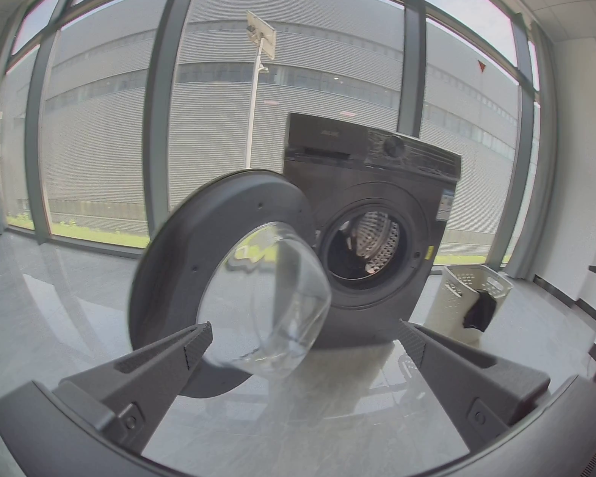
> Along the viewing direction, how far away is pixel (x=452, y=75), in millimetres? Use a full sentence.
From where the picture was taken, pixel (x=452, y=75) is about 883 mm away.
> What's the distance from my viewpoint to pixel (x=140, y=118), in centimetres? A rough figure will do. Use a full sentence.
Seen from the camera, pixel (x=140, y=118) lies at a depth of 80 cm.
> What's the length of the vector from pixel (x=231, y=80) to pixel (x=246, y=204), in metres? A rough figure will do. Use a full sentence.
As the crow flies, pixel (x=231, y=80) to pixel (x=246, y=204) is 1.09 m.
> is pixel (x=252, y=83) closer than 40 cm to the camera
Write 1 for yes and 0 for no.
0
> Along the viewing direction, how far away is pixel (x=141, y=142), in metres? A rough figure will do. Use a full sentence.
In camera coordinates, pixel (x=141, y=142) has a depth of 0.82 m.
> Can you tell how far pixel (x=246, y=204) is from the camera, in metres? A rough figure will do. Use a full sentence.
The distance between the lens and pixel (x=246, y=204) is 0.26 m.
